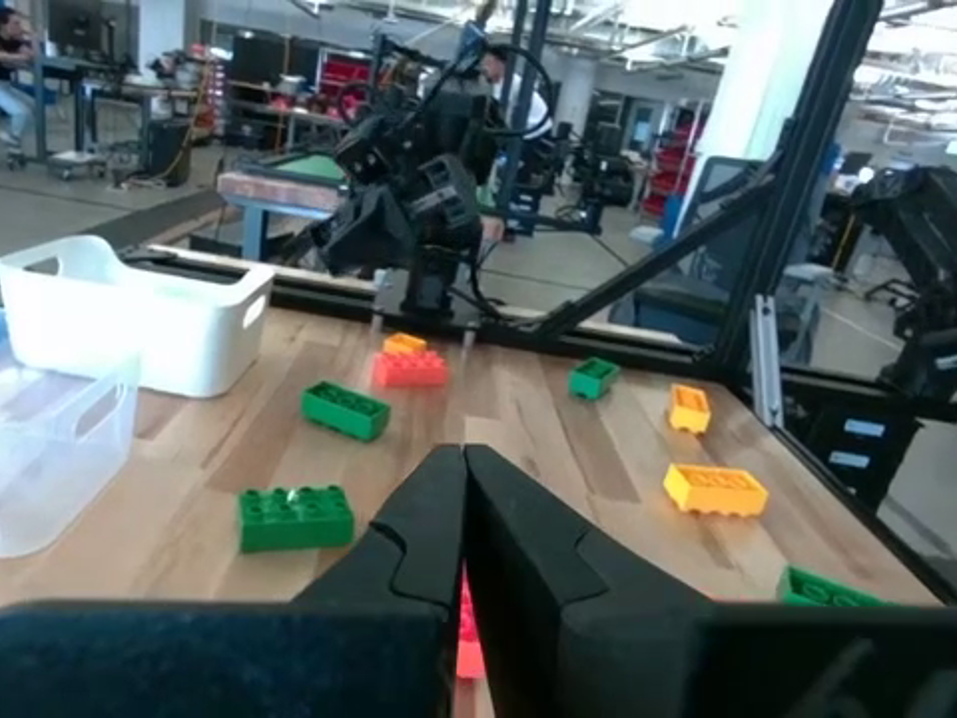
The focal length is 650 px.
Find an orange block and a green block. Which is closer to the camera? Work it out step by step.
Orange block: pixel (712, 489), depth ~ 46.7 cm
Green block: pixel (292, 517), depth ~ 36.3 cm
Compare the depths: 36.3 < 46.7
Closer to the camera: green block
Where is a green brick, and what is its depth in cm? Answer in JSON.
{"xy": [593, 377], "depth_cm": 64.5}
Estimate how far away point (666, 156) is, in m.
4.01
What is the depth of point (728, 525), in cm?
46.3
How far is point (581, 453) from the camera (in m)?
0.53
